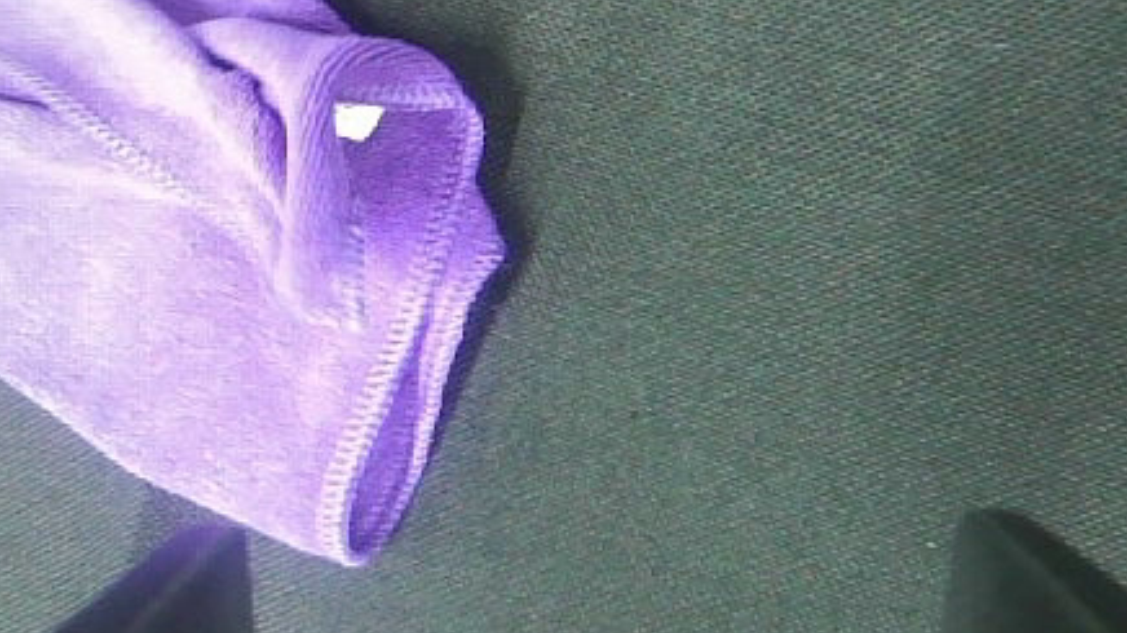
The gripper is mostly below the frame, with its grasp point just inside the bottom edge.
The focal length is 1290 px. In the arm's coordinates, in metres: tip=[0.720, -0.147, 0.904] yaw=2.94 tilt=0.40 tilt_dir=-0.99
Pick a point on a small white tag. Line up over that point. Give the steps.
Small white tag: at (358, 117)
Where the gripper would land: (781, 373)
Error right in the image ≈ -0.088 m
Error up in the image ≈ 0.052 m
Image right, in the arm's axes = (cos(yaw), sin(yaw)) = (cos(2.94), sin(2.94)) = (-0.980, 0.200)
Image up, in the arm's axes = (-sin(yaw), cos(yaw)) = (-0.200, -0.980)
Move = error right · image right + error up · image up = -0.088 · (-0.980, 0.200) + 0.052 · (-0.200, -0.980) = (0.076, -0.069) m
Goal = tip + move = (0.720, -0.147) + (0.076, -0.069) = (0.796, -0.216) m
Distance to move = √(0.076² + (-0.069)²) = 0.103 m
Already lined up (within 0.02 m)? 0.103 ≥ 0.02, so no
